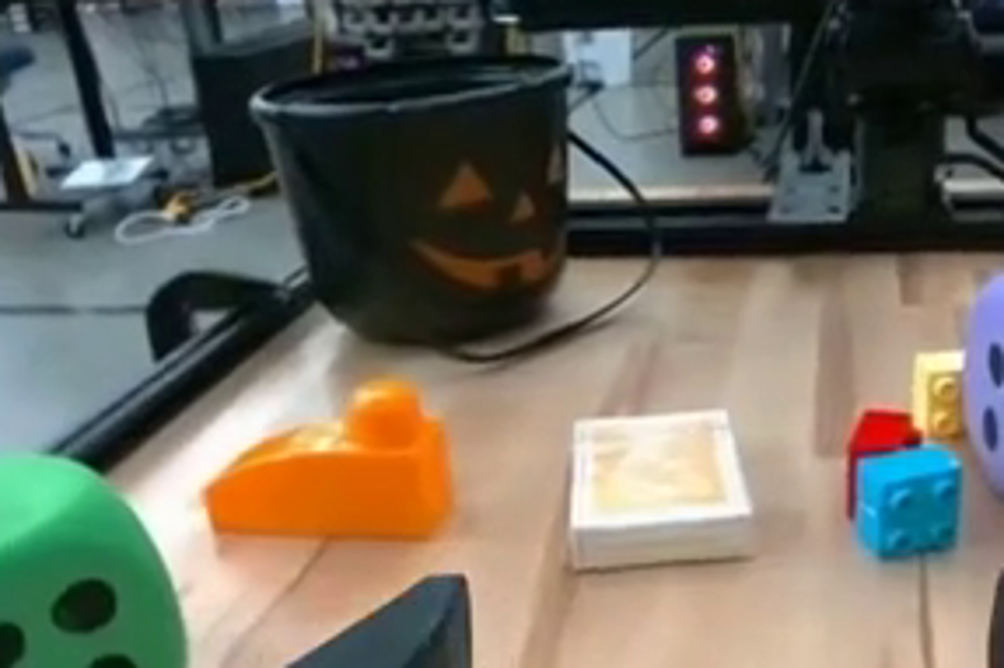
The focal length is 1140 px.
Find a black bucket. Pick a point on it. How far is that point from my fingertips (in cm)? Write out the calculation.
Where the fingertips would meet: at (741, 618), depth ≈ 11.0 cm
Black bucket: at (411, 145), depth ≈ 55.4 cm
Ahead = object depth − fingertip depth = 55.4 − 11.0 = 44.4 cm
Right of the fingertips ≈ -12.0 cm
Down from the fingertips ≈ -15.3 cm
Straight-line distance = √(ahead² + right² + down²) = √(44.4² + (-12.0)² + (-15.3)²) = 48.5 cm
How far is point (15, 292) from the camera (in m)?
3.426
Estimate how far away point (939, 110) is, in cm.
69.3
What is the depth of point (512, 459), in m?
0.494
